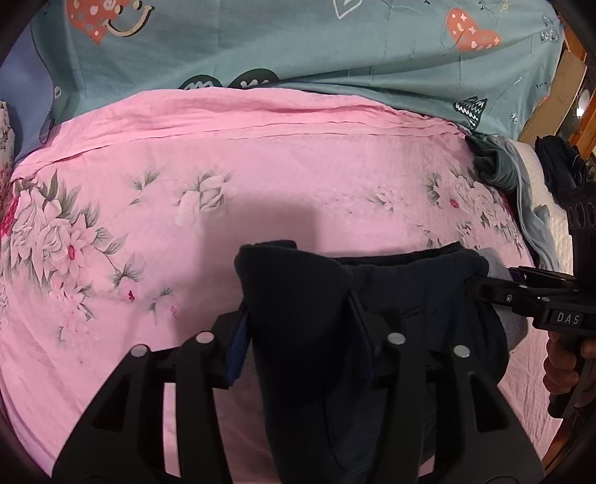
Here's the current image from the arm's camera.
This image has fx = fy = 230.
Question: If I'm looking through this camera, how far away is the spot at pixel (374,369)?
Answer: approx. 0.063 metres

Question: Need depth of the dark navy pants at (410,294) from the camera.
Answer: approx. 0.123 metres

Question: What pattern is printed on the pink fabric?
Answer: Flowers with grey-green leaves

Question: If you measured from the camera, would the pink floral bedspread at (261,179) or the spot at pixel (121,314) be closer?
Answer: the spot at pixel (121,314)

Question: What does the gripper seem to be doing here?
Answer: It seems to be handling a dark garment over a bed, perhaps to fold it or lay it out.

Question: depth of the spot at pixel (288,394)
Answer: approx. 0.091 metres

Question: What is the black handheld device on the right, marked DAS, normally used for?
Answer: Gripping and picking up objects

